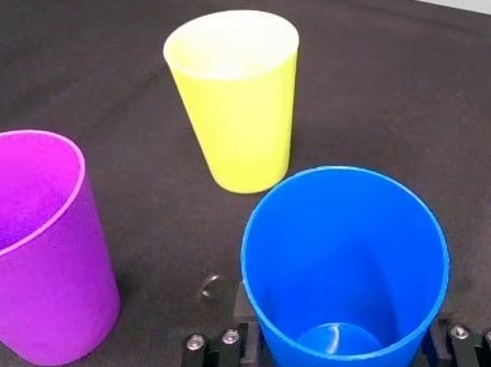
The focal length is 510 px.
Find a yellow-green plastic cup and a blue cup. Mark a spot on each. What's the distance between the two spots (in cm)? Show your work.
Yellow-green plastic cup: pixel (231, 60), depth ≈ 27.4 cm
Blue cup: pixel (347, 260), depth ≈ 18.3 cm
Offset in the image plane ≈ 10.1 cm
Depth offset = 27.4 - 18.3 = 9.1 cm
Distance = √(offset in the image plane² + depth offset²) = √(10.1² + 9.1²) = 13.6 cm
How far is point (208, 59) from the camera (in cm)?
26.6
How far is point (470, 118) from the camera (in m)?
0.322
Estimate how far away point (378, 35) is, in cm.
40.4
